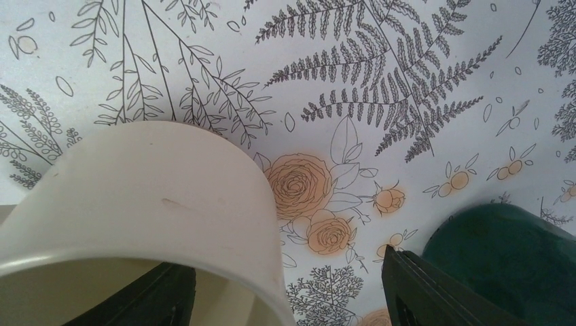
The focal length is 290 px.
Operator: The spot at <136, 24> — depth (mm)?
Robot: Estimated at 106 mm.
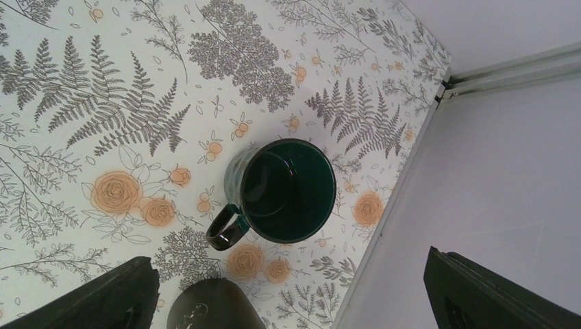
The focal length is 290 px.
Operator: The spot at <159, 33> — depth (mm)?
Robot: Estimated at 278 mm.
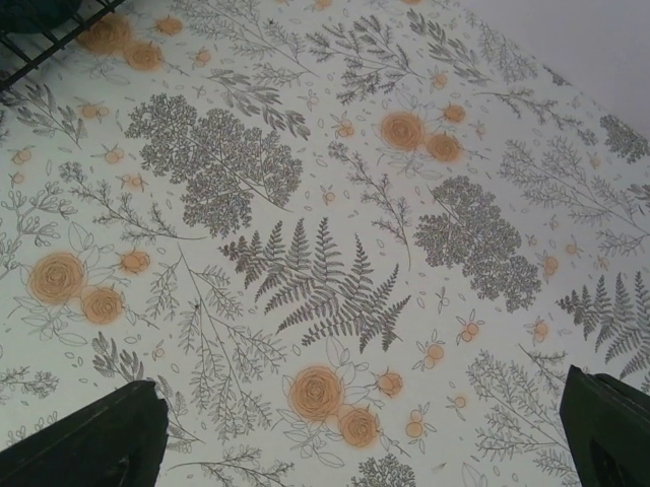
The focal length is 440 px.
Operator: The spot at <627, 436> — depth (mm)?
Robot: Estimated at 71 mm.
